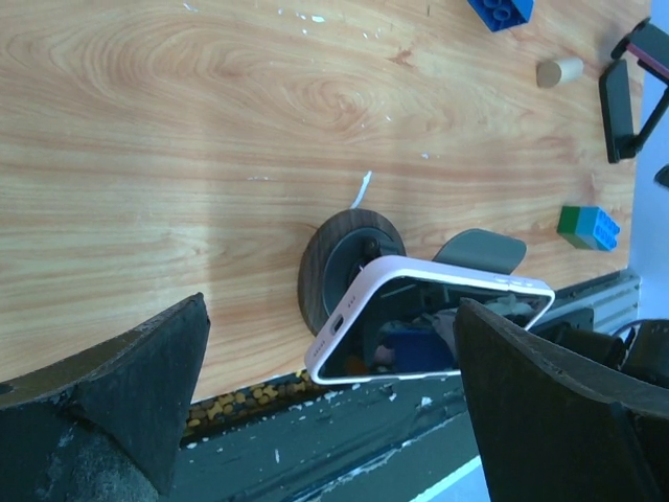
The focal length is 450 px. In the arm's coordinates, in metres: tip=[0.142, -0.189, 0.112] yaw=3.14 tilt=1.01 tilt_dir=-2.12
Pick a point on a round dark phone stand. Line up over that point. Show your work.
Round dark phone stand: pixel (343, 267)
Where the gripper would land: (196, 273)
Error right in the image ≈ 0.090 m
Error up in the image ≈ -0.001 m
Image right, in the arm's axes = (cos(yaw), sin(yaw)) = (cos(3.14), sin(3.14)) = (-1.000, 0.002)
Image up, in the arm's axes = (-sin(yaw), cos(yaw)) = (-0.002, -1.000)
Move = error right × image right + error up × image up = 0.090 × (-1.000, 0.002) + (-0.001) × (-0.002, -1.000) = (-0.090, 0.001) m
New position = tip + move = (0.142, -0.189) + (-0.090, 0.001) = (0.052, -0.188) m
Distance to move = √((-0.090)² + 0.001²) = 0.090 m
Lined up before moving (within 0.02 m)? 0.090 ≥ 0.02, so no
